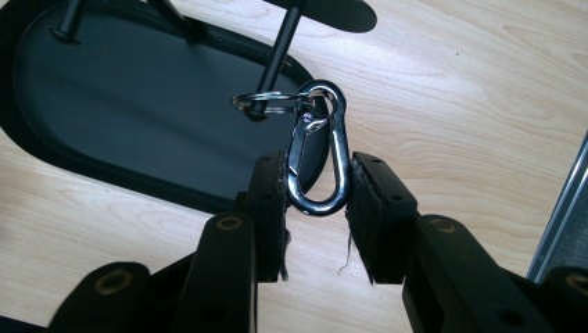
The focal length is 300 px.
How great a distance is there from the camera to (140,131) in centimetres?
28.5

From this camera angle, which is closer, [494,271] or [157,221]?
[494,271]

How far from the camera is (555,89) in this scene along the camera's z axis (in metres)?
0.295

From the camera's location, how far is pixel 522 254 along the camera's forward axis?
1.028 ft

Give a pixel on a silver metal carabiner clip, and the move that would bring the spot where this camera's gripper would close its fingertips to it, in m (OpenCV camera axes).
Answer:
(318, 163), offset (0.015, -0.012, 0.177)

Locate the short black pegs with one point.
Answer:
(275, 58)

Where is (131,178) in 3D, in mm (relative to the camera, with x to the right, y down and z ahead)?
(-155, 10, 288)

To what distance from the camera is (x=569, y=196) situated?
0.304 metres

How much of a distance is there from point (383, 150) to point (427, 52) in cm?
10.3

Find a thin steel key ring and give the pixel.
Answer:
(266,103)

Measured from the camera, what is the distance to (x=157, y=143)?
28.6 centimetres

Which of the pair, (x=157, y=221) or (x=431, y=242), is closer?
(x=431, y=242)

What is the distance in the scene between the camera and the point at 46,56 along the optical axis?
0.901 ft

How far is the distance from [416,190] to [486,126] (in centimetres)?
9.3

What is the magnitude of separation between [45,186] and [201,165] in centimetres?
15.6

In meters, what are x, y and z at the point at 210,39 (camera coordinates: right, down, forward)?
(-0.076, -0.117, 0.275)

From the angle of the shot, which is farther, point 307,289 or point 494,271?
point 307,289

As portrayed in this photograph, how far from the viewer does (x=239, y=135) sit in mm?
286

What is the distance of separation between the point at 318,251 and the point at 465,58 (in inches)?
9.34

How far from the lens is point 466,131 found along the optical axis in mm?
296
